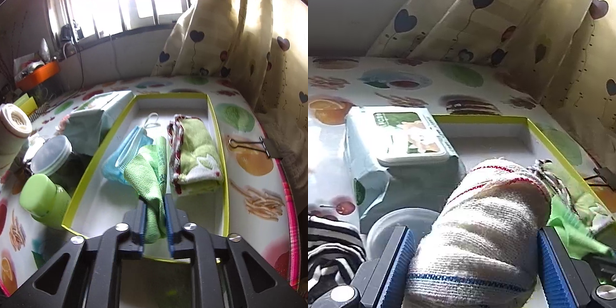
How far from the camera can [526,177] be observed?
125 millimetres

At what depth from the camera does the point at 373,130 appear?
272mm

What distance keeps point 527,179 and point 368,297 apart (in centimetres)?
7.8

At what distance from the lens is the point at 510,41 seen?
66.0 centimetres

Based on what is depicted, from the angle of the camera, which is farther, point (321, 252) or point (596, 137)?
point (596, 137)

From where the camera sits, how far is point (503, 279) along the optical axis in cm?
9.8

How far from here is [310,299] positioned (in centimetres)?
16.3

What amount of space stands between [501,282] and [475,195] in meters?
0.037

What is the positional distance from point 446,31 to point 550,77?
0.972ft

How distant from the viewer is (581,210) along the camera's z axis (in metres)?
0.292

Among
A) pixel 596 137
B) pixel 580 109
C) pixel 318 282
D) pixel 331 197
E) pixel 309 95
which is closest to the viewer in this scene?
pixel 318 282

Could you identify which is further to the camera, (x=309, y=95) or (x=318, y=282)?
(x=309, y=95)

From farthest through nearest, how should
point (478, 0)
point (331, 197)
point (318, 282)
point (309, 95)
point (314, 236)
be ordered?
point (478, 0)
point (309, 95)
point (331, 197)
point (314, 236)
point (318, 282)

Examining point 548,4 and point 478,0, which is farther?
point 548,4

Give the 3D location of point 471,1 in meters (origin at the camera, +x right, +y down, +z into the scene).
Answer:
(0.017, -0.289, 0.529)

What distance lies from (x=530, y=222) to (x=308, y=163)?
276 mm

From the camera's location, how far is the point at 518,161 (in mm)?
399

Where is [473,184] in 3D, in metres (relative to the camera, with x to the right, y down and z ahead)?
(0.005, 0.013, 0.126)

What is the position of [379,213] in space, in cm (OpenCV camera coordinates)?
(-6.4, 4.6, 22.6)

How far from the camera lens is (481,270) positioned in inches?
3.82

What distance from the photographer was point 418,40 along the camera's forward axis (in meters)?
0.597

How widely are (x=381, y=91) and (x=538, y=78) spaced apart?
425 mm

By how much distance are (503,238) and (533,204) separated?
23 mm
